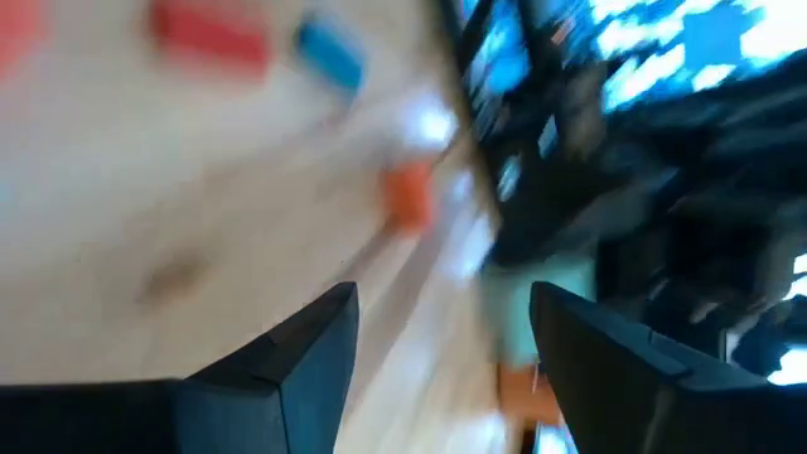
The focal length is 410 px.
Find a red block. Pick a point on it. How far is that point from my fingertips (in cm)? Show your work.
Where the fingertips would meet: at (451, 298), depth ≈ 10.9 cm
Red block: at (199, 30), depth ≈ 21.3 cm
Forward = object depth − fingertip depth = 21.3 − 10.9 = 10.4 cm
Right of the fingertips ≈ -12.1 cm
Down from the fingertips ≈ -12.2 cm
Straight-line distance = √(forward² + right² + down²) = √(10.4² + (-12.1)² + (-12.2)²) = 20.1 cm
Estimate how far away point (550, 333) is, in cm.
9.4
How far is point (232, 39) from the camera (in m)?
0.232
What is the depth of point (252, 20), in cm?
25.3
